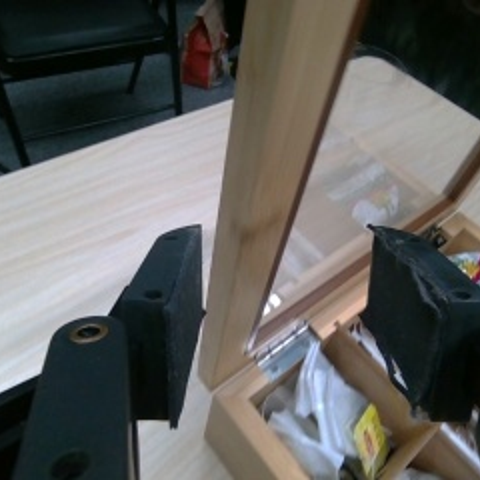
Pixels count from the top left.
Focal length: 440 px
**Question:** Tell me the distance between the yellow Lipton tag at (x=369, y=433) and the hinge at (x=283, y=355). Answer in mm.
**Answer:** Approximately 58 mm.

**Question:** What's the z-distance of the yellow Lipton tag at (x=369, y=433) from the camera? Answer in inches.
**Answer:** It's 8.7 in away.

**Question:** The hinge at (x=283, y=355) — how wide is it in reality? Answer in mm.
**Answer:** 17 mm wide.

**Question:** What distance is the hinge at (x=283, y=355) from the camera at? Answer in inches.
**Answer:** About 9.1 in from the camera.

